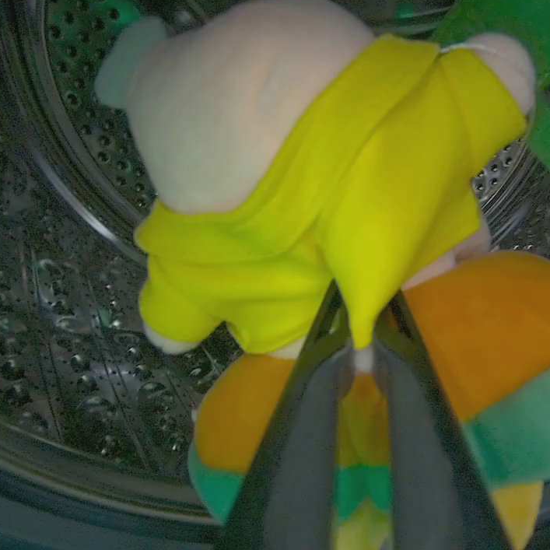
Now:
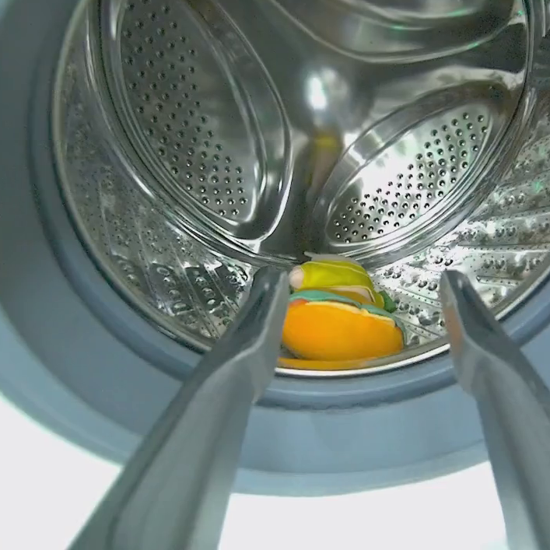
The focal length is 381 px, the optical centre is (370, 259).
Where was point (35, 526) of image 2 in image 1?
out of view
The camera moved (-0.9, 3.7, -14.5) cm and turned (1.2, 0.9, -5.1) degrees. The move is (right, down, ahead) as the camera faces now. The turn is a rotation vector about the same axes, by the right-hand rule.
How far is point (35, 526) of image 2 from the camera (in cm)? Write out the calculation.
In image 1: out of view, so can't triangulate
Depth ≈ 23.0 cm
